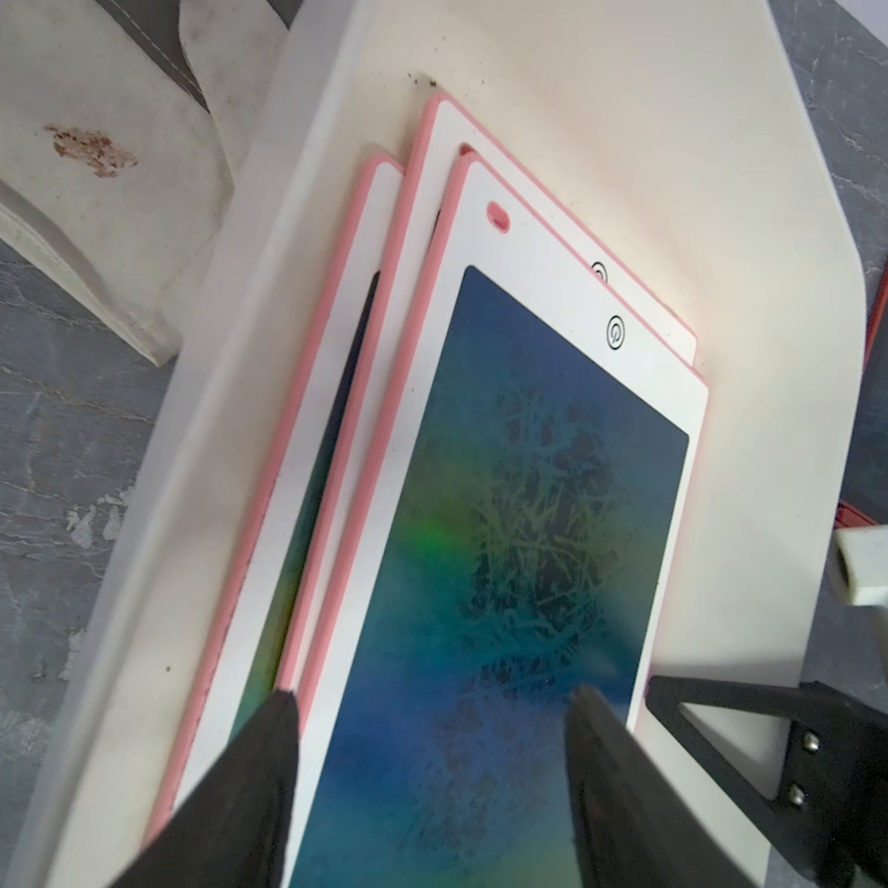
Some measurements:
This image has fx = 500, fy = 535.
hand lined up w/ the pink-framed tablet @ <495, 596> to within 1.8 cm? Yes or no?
no
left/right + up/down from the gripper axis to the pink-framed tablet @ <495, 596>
right 2.6 cm and down 3.3 cm
